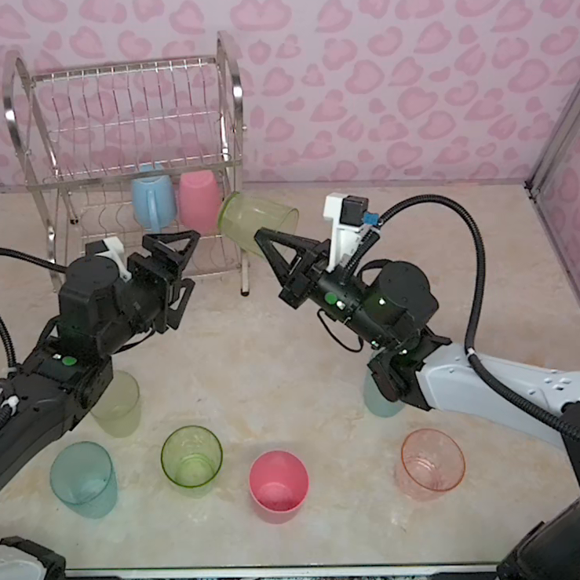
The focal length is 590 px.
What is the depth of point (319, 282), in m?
0.710
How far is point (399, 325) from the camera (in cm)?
64.4
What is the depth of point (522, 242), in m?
1.141
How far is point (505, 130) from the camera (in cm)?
116.6
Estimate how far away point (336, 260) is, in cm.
70.4
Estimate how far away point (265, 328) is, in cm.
101.7
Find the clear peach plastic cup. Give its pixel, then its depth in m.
(430, 463), 0.858 m
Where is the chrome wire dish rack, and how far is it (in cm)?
(158, 123), 117.3 cm
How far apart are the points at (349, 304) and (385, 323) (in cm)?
6.2
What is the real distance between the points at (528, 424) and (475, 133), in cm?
77.4
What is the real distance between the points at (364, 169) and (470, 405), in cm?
71.9
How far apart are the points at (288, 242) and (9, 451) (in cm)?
39.4
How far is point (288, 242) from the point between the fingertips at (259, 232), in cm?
4.7
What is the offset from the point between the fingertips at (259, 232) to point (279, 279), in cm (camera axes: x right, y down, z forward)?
2.5, 5.9, -1.9
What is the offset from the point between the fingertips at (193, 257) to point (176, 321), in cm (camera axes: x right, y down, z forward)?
-2.0, 8.4, -2.8
